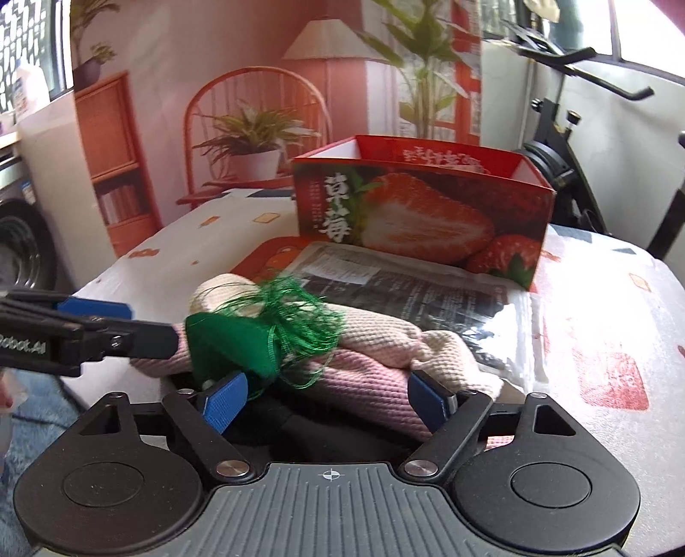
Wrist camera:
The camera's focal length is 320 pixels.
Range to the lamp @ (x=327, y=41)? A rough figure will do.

67 centimetres

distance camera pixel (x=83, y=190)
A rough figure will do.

100 centimetres

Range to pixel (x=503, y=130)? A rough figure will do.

120 centimetres

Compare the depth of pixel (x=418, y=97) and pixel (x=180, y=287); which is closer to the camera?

pixel (x=180, y=287)

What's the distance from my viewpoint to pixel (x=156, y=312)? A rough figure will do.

35 centimetres

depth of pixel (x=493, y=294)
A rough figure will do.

31 centimetres

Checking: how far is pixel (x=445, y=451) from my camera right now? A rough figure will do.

6 centimetres

